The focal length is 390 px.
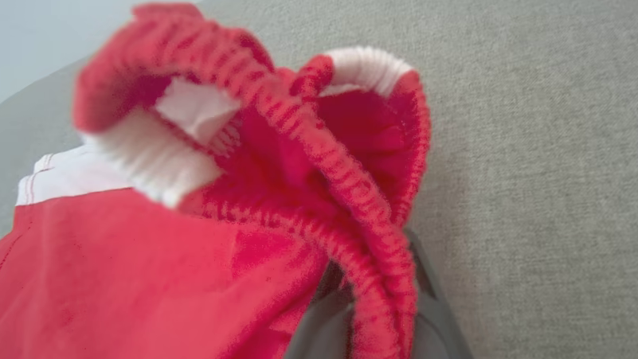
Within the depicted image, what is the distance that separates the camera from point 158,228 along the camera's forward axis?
0.19 m

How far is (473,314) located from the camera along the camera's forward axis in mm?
111

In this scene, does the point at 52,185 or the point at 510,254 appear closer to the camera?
the point at 510,254

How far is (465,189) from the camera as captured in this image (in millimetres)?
132

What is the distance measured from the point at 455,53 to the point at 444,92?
21mm

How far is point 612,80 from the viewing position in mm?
124

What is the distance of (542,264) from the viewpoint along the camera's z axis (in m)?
0.11

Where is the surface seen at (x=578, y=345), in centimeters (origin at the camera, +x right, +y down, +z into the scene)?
(7.1, 4.5, 9.2)

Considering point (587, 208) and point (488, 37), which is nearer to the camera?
point (587, 208)

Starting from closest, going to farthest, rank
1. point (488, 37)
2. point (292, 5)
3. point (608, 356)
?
point (608, 356), point (488, 37), point (292, 5)

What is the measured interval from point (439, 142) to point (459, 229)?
0.04 m

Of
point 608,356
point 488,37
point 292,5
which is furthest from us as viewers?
point 292,5

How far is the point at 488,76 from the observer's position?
0.498ft

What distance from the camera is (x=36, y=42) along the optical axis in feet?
2.11

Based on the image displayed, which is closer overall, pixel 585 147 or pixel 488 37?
pixel 585 147

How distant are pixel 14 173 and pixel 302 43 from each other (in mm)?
253

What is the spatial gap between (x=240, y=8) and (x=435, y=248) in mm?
236

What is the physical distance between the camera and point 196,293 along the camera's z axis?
0.16 metres

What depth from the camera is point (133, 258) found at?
0.626ft

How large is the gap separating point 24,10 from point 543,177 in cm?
69.8

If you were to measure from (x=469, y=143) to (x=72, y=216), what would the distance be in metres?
0.21

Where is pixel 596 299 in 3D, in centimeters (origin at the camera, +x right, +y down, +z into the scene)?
(7.7, 3.3, 9.5)

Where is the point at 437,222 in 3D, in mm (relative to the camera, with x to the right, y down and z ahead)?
(41, 15, 131)
